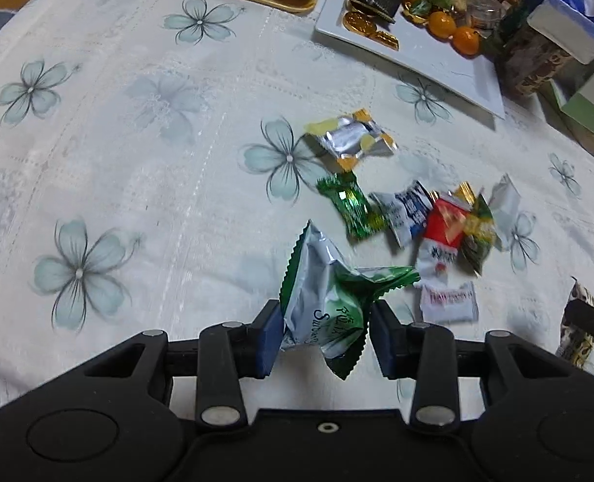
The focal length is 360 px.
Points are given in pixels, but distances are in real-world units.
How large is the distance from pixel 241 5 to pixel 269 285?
0.30 m

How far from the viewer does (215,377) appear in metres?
0.08

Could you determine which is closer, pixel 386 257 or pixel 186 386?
pixel 186 386

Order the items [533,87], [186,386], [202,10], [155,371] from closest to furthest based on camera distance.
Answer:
[155,371] → [186,386] → [202,10] → [533,87]

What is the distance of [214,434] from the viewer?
5.9 centimetres

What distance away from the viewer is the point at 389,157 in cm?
32.7

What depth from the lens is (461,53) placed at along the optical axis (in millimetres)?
426

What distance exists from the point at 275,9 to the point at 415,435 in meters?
0.42

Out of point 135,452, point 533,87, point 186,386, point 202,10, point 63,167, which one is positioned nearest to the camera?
point 135,452

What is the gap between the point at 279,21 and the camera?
0.34 m

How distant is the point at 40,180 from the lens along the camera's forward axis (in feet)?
0.76

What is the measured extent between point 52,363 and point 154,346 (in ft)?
0.57

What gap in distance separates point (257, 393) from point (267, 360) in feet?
0.44

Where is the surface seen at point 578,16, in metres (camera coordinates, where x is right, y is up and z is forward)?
(0.310, 0.252, 0.256)

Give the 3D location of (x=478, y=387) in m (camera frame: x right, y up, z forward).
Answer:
(0.154, -0.130, 0.270)

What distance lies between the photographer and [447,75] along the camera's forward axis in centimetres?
39.5

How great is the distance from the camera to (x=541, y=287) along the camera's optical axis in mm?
333

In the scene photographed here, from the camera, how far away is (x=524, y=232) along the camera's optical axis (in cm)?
35.2

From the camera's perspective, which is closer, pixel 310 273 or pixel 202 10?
pixel 310 273

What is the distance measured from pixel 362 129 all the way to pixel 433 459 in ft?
0.96

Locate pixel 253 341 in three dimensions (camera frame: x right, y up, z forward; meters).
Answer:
(-0.014, -0.032, 0.112)

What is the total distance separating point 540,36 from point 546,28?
60 millimetres

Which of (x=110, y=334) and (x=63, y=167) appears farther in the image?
(x=63, y=167)
